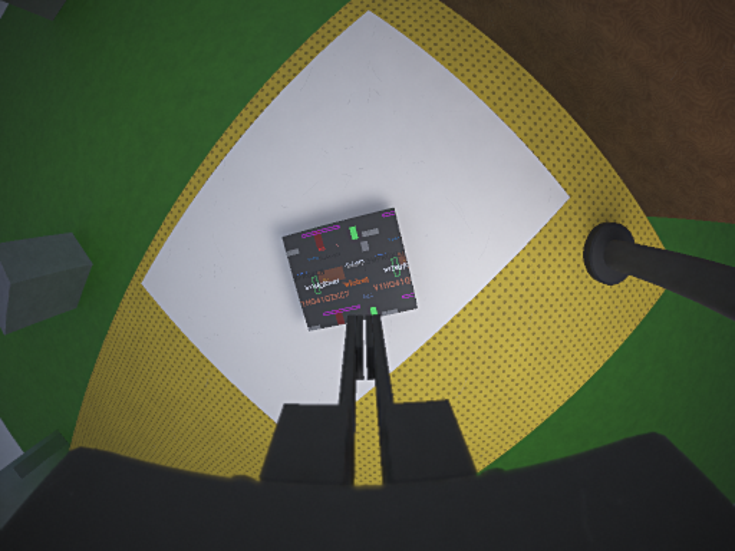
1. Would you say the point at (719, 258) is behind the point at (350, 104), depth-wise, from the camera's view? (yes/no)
yes
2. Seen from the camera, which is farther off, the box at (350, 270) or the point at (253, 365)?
the point at (253, 365)
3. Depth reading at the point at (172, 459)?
0.553 meters
